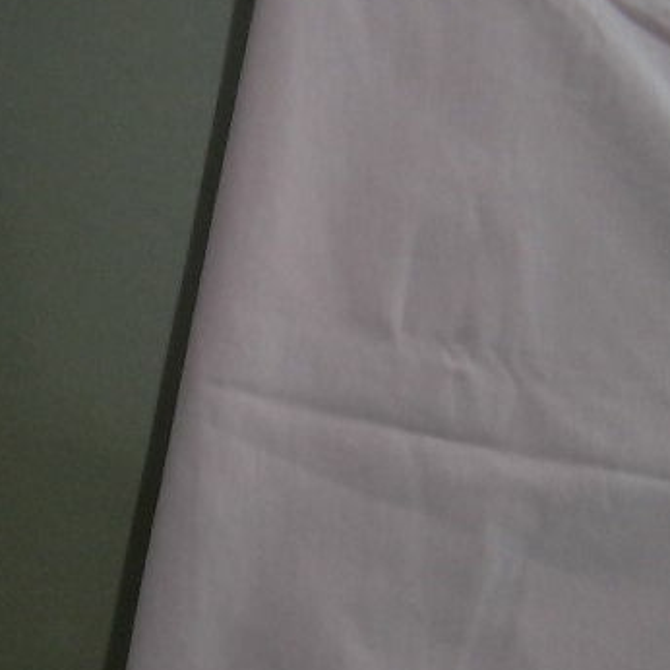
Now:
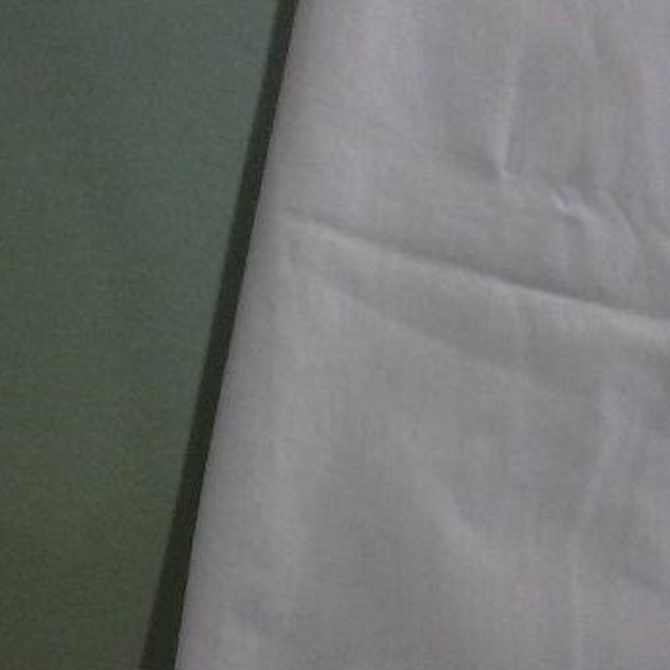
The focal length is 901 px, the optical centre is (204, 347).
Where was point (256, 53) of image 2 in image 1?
[181, 236]
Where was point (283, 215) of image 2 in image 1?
[205, 381]
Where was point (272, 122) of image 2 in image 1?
[195, 298]
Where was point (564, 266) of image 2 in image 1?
[452, 416]
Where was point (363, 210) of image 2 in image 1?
[275, 373]
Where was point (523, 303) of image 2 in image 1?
[417, 450]
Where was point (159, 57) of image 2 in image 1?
[95, 243]
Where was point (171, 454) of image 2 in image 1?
[104, 600]
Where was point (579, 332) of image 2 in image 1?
[466, 474]
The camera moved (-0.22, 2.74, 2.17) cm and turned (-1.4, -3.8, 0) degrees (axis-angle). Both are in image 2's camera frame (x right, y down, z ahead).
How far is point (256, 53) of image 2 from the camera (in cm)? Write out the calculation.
In image 1: (181, 236)
Lens distortion: small
Corrected for the turn = (181, 236) rotated by (1.4, 3.8, 0) degrees = (241, 214)
Parallax in y = 214 - 53 = 161 px
Pixels from centre = 214 - 347 = -133 px
Depth = (focal length × move down - pixels from centre × move ahead) / parallax = (901 × 2.74 - (-133) × 2.17) / 161 = (2468.74 - (-288.61)) / 161 = 2757.35 / 161 = 17.1 cm
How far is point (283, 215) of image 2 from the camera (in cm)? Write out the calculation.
In image 1: (205, 381)
Lens distortion: small
Corrected for the turn = (205, 381) rotated by (1.4, 3.8, 0) degrees = (265, 359)
Parallax in y = 359 - 215 = 144 px
Pixels from centre = 359 - 347 = 12 px
Depth = (focal length × move down - pixels from centre × move ahead) / parallax = (901 × 2.74 - 12 × 2.17) / 144 = (2468.74 - 26.04) / 144 = 2442.7 / 144 = 17.0 cm
